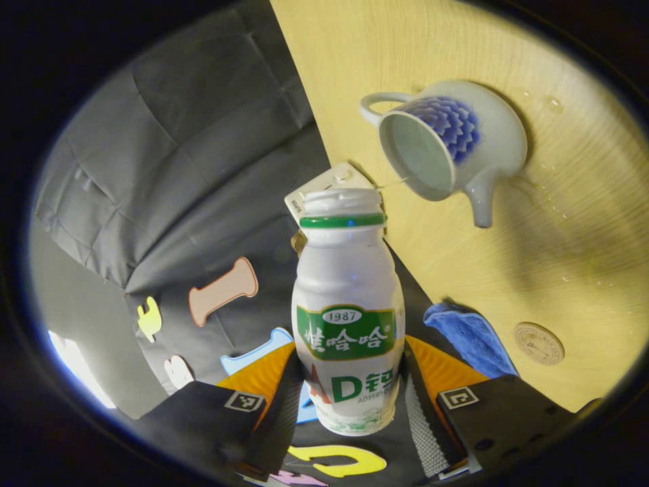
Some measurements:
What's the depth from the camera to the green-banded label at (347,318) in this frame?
roughly 88 millimeters
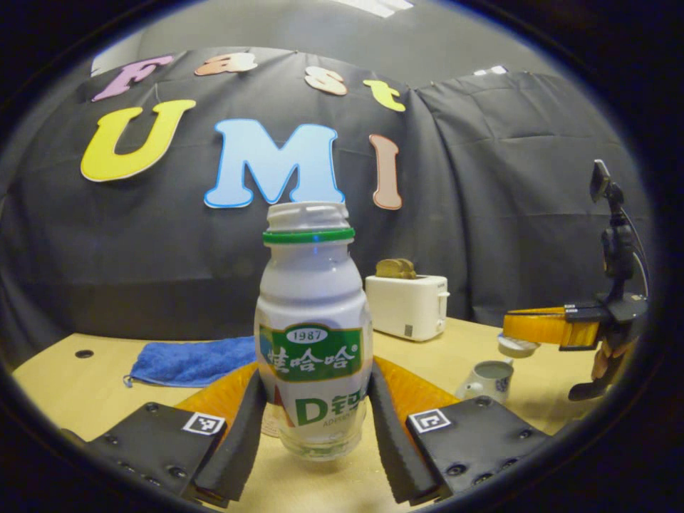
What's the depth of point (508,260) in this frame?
roughly 607 millimeters
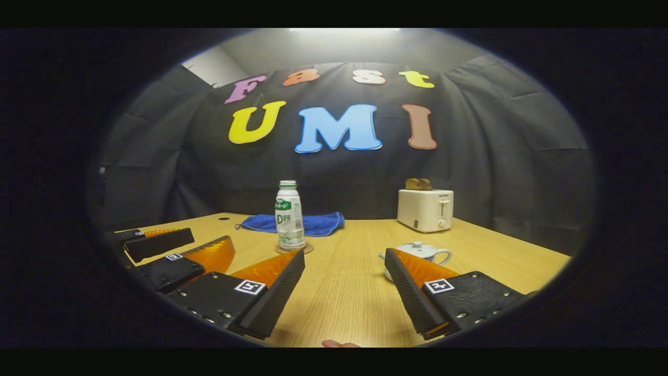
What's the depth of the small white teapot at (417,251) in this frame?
roughly 193 millimeters
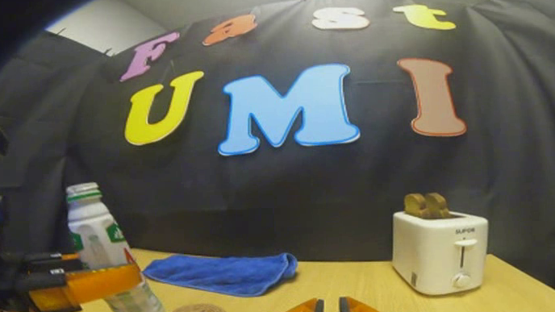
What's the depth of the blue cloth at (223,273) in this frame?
roughly 432 millimeters
